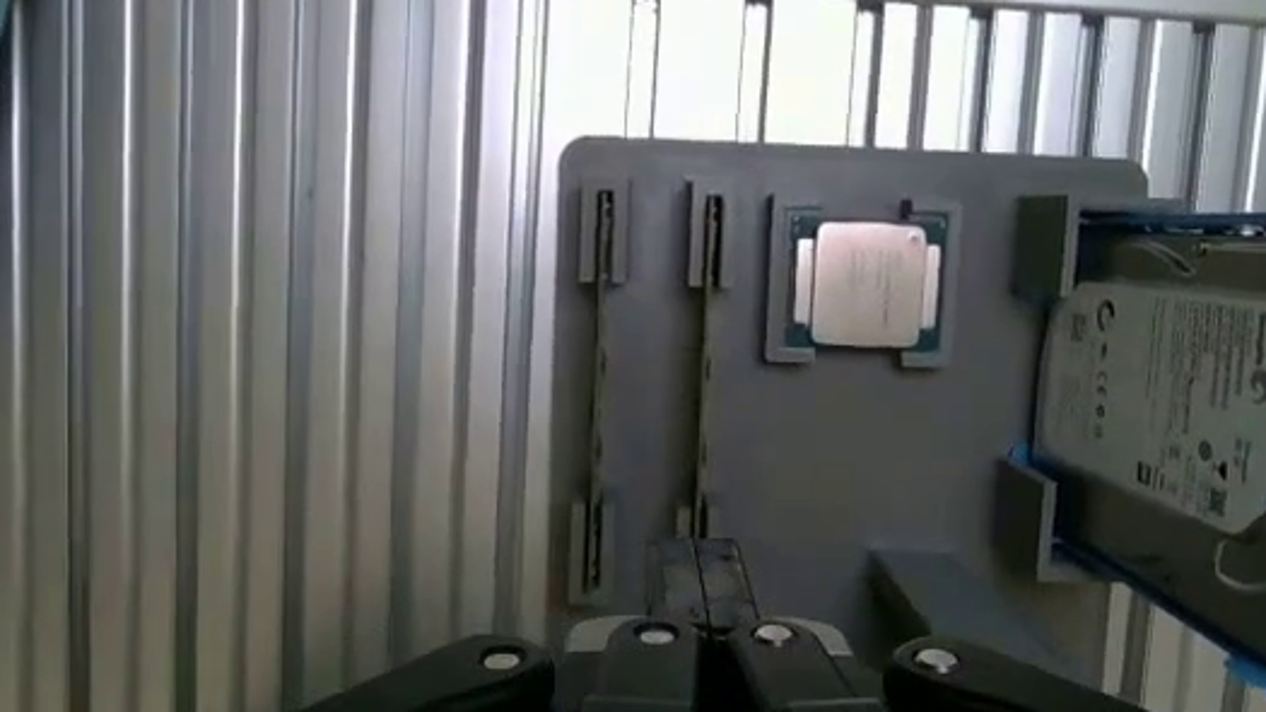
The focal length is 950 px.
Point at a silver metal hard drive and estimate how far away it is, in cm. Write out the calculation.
Location: (1204, 418)
Endpoints: (1214, 237), (1214, 633)
Apparent size = 633 − 237 = 396 px
True size ≈ 10.1 cm
Depth = focal length × true size ÷ apparent size = 950 × 10.1 ÷ 396 = 24.2 cm
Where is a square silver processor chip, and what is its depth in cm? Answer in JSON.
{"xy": [864, 281], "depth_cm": 32.2}
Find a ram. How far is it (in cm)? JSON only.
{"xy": [705, 368], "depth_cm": 33.2}
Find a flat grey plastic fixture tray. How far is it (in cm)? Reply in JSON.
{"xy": [864, 479], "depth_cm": 34.2}
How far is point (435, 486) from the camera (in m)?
0.349
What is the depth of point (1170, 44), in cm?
33.9
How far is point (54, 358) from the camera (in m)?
0.344
